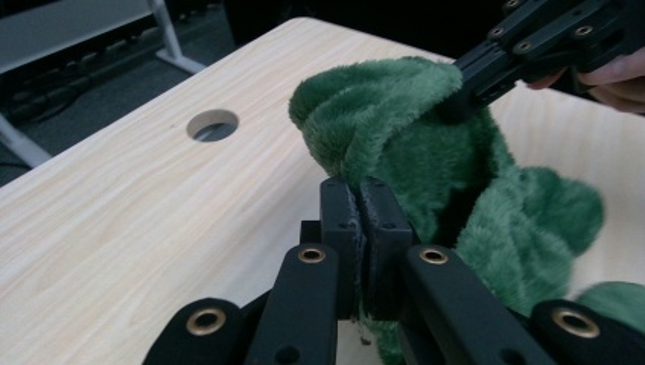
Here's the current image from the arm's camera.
* **farther target (the spot at (502, 326), the spot at (235, 154)):** spot at (235, 154)
* **closest between the spot at (607, 234) and the spot at (587, 139):** spot at (607, 234)
* **the spot at (139, 294) or the spot at (186, 95) in front:** spot at (139, 294)
* **the spot at (95, 207) depth (from camera) (millimetres):** 254
* **direct distance the spot at (139, 294)–the spot at (95, 207) (millimetres):** 91
